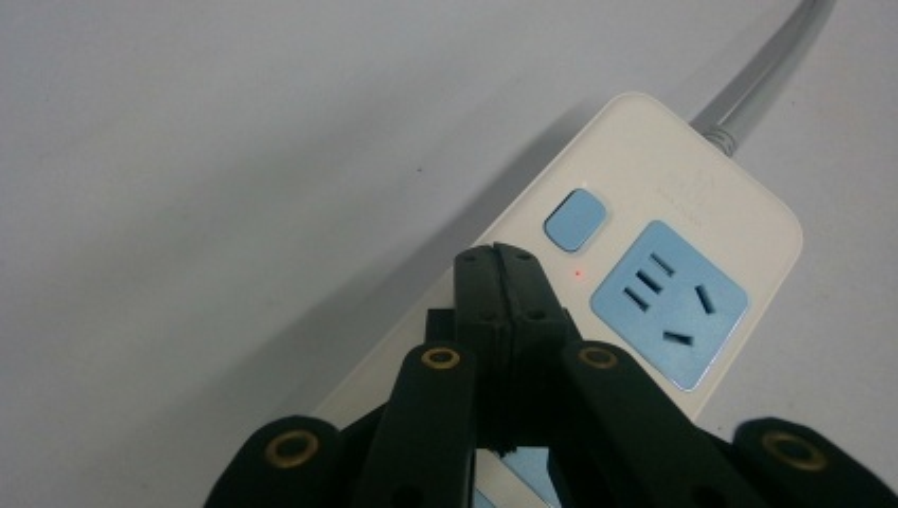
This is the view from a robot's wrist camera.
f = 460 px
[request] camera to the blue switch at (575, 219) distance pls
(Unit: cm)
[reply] 13
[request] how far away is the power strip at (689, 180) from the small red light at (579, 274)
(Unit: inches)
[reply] 2
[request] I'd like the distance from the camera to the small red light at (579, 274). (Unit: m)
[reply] 0.12
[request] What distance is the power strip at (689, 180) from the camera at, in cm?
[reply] 14
